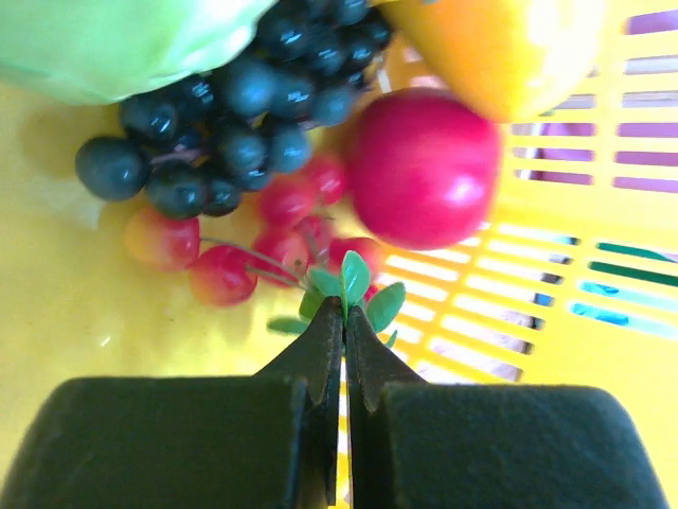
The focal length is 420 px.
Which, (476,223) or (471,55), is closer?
(471,55)

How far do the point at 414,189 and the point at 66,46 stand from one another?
13.4 cm

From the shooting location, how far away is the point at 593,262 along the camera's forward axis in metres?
0.213

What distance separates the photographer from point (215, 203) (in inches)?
5.38

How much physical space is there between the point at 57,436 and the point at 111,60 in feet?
0.248

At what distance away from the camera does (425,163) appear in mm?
176

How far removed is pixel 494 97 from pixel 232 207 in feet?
0.354

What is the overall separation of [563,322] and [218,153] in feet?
0.541

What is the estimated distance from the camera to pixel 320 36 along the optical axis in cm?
14.4

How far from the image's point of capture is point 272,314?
0.669 feet

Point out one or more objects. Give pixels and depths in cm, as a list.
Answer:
- red apple [424, 170]: 17.7 cm

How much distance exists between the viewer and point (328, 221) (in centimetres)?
19.3

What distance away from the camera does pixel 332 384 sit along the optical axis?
0.079 meters

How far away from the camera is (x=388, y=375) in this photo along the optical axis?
0.082m

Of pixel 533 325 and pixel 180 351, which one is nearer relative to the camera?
pixel 180 351

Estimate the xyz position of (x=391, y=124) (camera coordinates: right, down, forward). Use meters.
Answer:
(0.020, -0.057, 0.177)

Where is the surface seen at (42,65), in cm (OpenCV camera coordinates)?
(-5.6, -3.6, 7.6)

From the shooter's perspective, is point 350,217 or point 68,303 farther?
point 350,217
